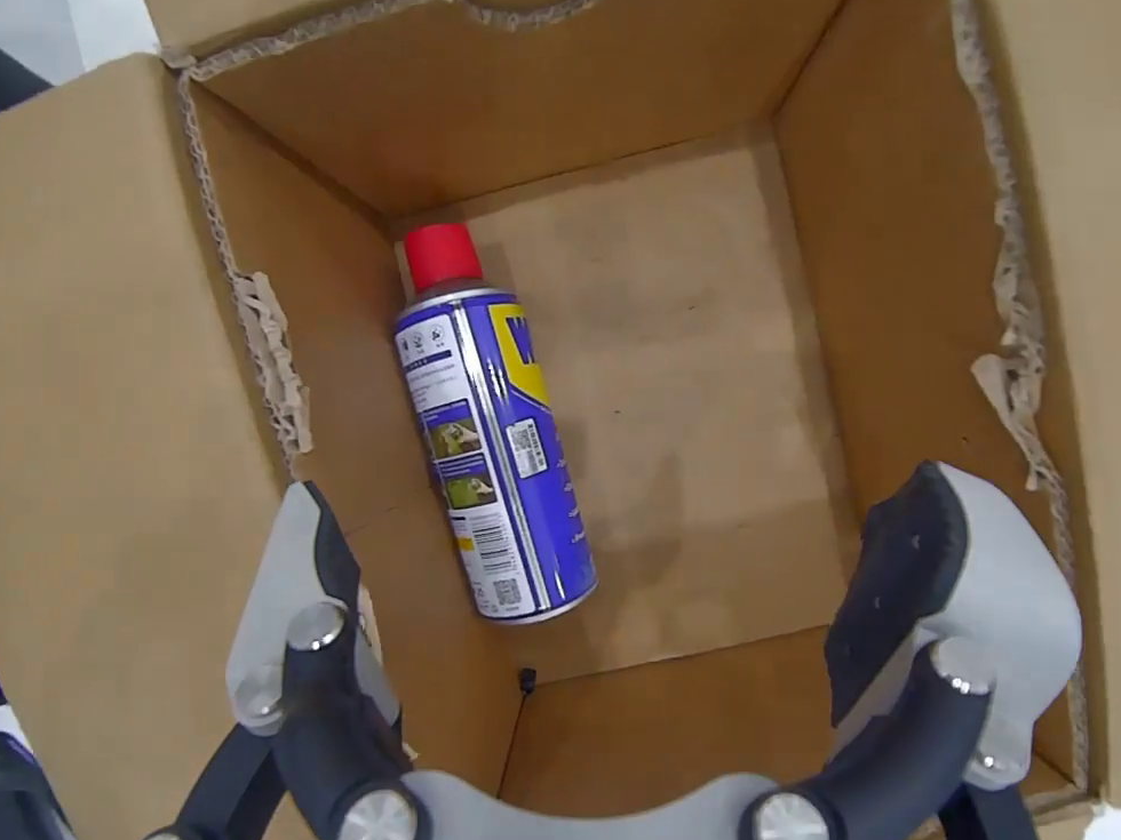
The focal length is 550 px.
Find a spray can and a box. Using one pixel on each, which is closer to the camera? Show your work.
Spray can: at (495, 447), depth: about 24.9 cm
Box: at (605, 69), depth: about 20.3 cm
Comparison: 20.3 < 24.9
Closer: box
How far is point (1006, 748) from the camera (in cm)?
7.0
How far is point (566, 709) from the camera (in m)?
0.303
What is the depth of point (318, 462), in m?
0.177
